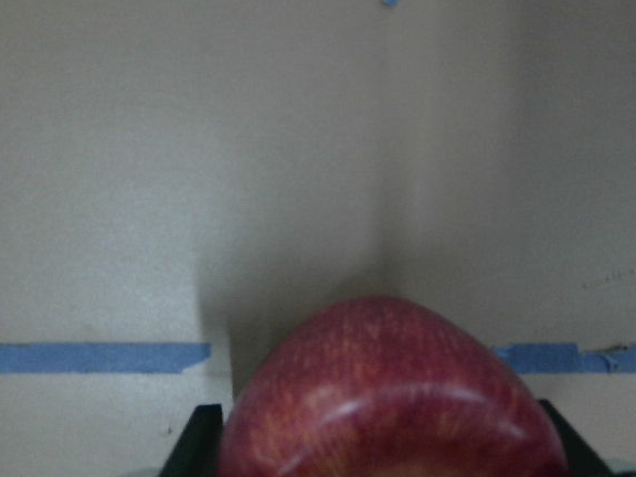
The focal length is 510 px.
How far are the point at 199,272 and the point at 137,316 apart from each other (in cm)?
2.3

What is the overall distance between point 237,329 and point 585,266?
0.10 m

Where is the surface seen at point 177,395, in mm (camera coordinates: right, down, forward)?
(-43, 48, 158)

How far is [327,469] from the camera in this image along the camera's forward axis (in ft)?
0.37

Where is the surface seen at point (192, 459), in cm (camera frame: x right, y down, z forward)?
(-2.9, 5.1, 11.9)

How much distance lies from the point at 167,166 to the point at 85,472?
0.330ft

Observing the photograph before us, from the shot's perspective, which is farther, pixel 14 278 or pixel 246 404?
pixel 14 278

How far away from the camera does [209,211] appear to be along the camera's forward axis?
14.5 cm

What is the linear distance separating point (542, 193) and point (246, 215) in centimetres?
8.4

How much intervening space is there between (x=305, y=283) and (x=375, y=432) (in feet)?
0.17

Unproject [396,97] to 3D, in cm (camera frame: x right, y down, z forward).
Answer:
(2.1, -3.8, 13.8)

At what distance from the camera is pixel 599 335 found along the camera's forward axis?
151 millimetres

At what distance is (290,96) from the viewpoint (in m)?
0.14

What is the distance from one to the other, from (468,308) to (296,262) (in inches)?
2.06

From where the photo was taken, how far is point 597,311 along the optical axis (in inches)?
5.90

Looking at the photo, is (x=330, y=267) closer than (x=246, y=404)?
No

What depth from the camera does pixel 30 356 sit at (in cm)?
15.6

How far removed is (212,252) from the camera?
5.82 inches

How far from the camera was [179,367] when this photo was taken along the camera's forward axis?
0.16 m

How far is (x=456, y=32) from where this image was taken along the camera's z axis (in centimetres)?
13.4
